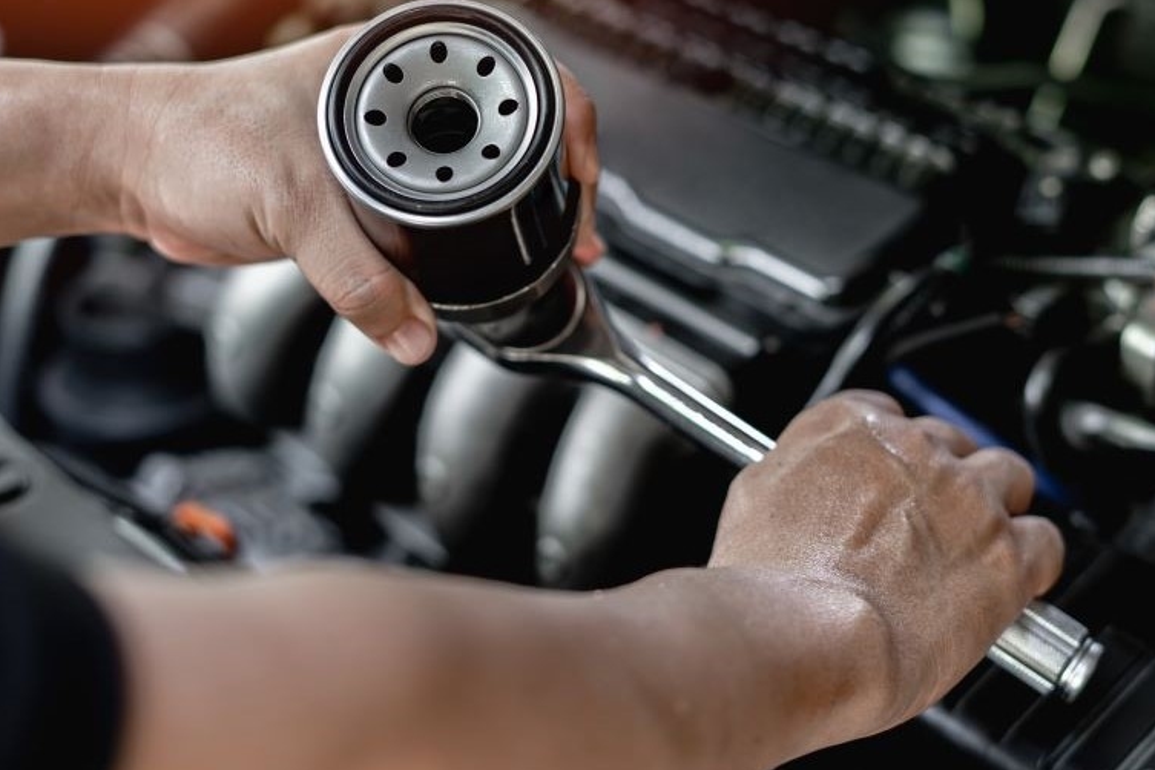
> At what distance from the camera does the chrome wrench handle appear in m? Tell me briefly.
Its depth is about 0.747 metres.
